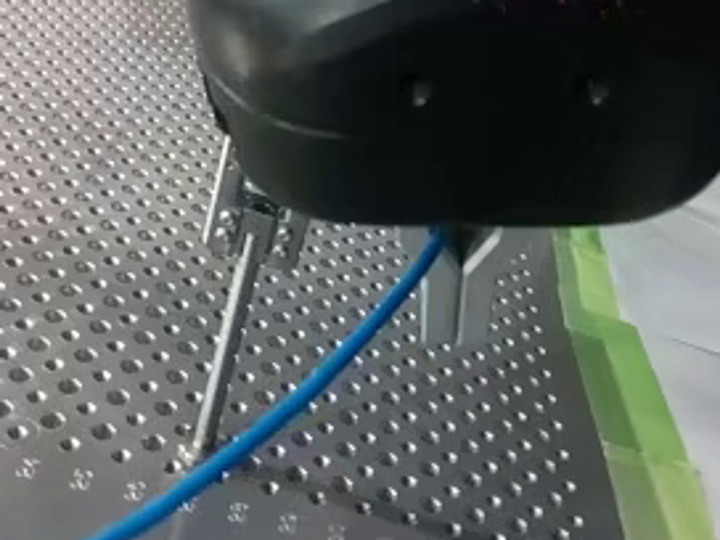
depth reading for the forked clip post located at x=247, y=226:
268 mm
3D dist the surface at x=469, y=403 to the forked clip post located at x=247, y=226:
186 mm
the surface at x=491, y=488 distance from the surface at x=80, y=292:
215 mm
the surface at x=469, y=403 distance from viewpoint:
406 mm
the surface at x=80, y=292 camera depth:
393 mm
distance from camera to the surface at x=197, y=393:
361 mm
